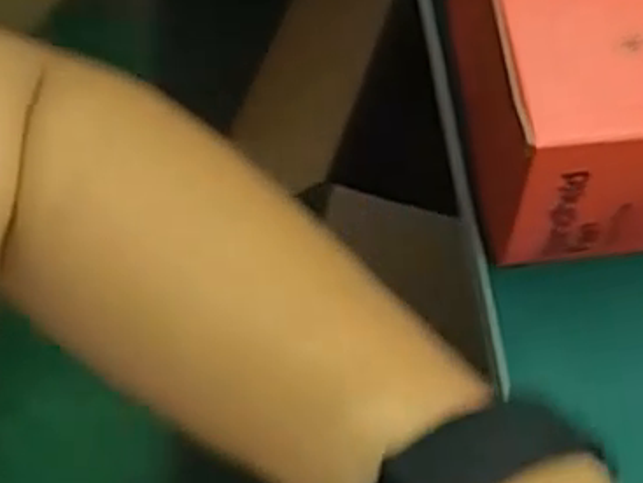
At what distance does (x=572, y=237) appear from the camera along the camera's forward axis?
0.384 meters

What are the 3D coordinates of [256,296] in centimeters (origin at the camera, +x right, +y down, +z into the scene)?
(-1.6, 1.4, 27.6)

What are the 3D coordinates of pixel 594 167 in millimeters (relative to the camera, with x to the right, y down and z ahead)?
(90, -24, 345)

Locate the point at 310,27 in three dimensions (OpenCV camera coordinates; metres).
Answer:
(-0.017, -0.344, 1.706)

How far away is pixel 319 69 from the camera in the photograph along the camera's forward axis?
1.758m

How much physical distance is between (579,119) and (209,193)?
122 millimetres

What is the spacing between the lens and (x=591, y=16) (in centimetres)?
35.9

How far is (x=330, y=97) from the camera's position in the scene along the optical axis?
70.49 inches

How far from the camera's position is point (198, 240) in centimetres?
28.7

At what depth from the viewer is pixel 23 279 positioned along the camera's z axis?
326mm

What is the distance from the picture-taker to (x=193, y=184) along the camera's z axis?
0.983 ft

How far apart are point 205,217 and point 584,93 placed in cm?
13.4

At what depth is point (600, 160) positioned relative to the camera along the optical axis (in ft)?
1.123

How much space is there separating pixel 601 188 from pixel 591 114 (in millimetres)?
31

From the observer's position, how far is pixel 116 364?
314 mm
